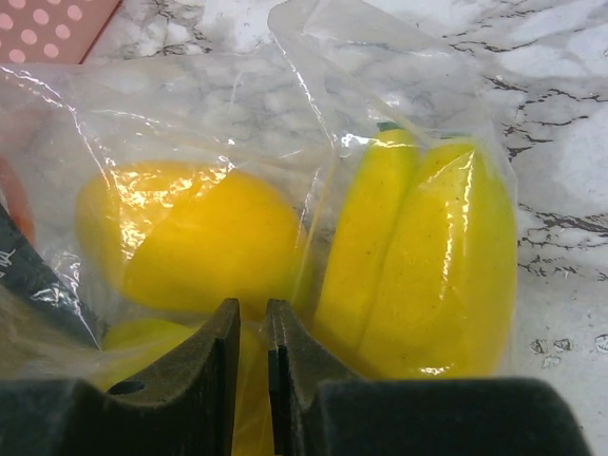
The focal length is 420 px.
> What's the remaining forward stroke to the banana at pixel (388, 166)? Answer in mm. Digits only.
23
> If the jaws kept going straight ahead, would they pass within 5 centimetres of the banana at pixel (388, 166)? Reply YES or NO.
NO.
